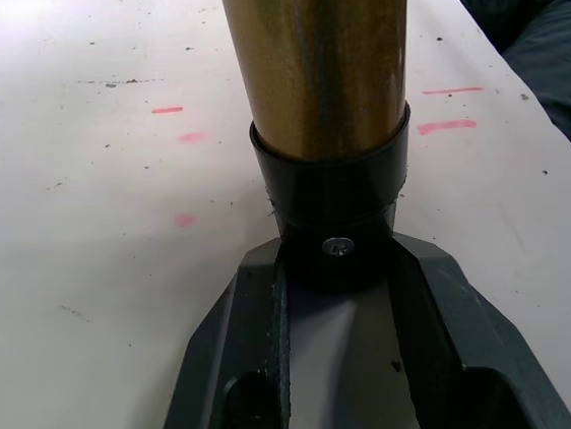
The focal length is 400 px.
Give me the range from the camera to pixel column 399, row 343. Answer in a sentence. In this image, the depth of pixel column 399, row 343 is roughly 85 mm.
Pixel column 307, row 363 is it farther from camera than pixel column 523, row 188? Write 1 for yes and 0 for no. 0
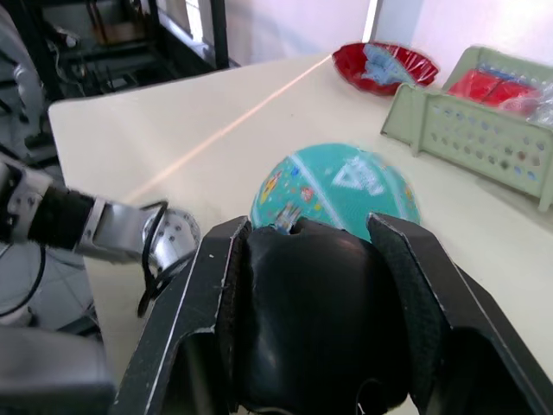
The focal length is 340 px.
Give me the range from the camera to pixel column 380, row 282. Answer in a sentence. In this image, the depth of pixel column 380, row 282 is roughly 74 mm.
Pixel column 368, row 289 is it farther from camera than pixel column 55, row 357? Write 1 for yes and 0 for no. 0
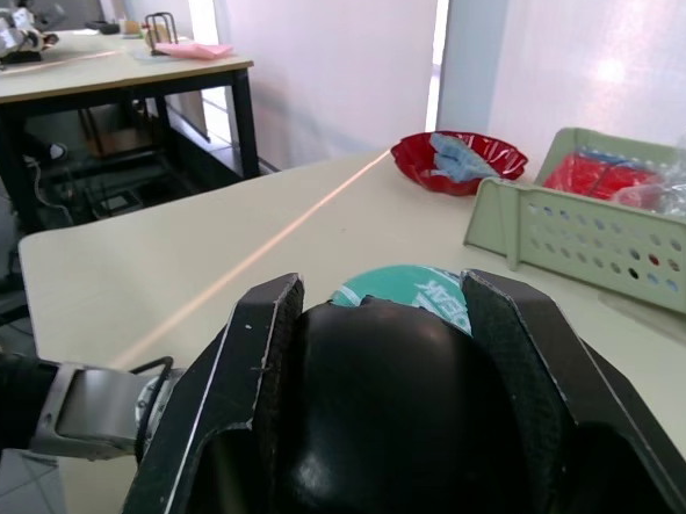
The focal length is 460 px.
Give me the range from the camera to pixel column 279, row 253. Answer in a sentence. In this image, the depth of pixel column 279, row 253 is roughly 637 mm.
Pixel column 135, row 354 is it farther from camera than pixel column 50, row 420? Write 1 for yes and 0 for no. 1
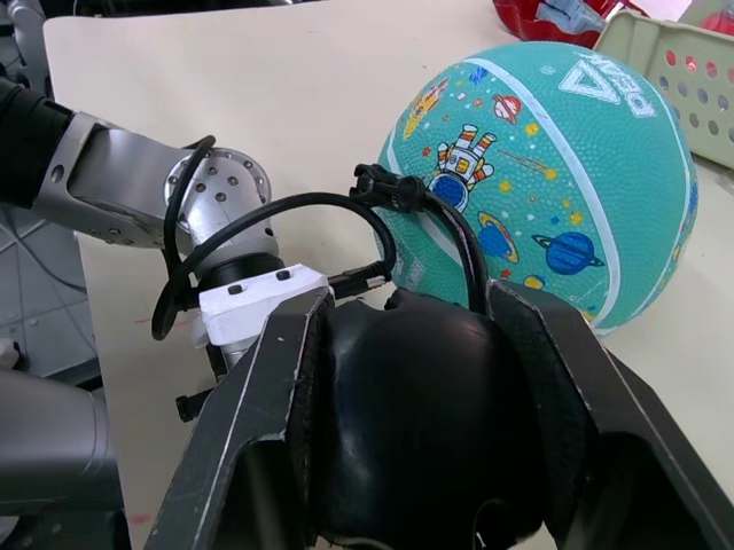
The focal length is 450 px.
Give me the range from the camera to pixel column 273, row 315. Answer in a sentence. In this image, the depth of pixel column 273, row 315 is roughly 78 mm.
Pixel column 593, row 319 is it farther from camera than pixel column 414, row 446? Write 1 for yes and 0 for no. 1
